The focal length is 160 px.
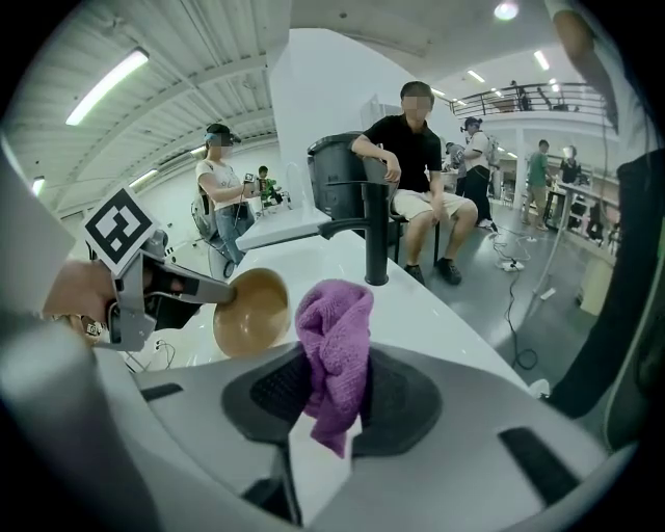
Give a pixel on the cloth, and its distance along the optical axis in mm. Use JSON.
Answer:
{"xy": [336, 344], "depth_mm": 75}

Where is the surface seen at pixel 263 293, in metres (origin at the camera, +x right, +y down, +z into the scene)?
(-0.095, 0.045, 0.201)

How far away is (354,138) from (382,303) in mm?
1135

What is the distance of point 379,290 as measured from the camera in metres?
0.272

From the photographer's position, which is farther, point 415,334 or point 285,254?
point 285,254

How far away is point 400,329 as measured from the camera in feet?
0.639

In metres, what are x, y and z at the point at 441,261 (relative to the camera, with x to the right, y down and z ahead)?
(0.755, 0.004, 0.970)

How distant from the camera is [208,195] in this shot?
781mm

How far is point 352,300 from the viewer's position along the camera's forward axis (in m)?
0.093

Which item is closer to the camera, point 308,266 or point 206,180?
point 308,266

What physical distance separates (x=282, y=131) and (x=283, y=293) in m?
1.623

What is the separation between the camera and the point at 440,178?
816mm

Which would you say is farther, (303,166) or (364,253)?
(303,166)

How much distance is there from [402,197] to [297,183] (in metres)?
0.955

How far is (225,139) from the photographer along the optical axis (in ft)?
2.384

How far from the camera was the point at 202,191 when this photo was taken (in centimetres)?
75.9

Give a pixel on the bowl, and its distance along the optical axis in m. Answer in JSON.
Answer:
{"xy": [251, 309], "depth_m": 0.196}

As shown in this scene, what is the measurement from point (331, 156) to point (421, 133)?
24.27 inches

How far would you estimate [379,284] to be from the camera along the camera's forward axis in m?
0.282
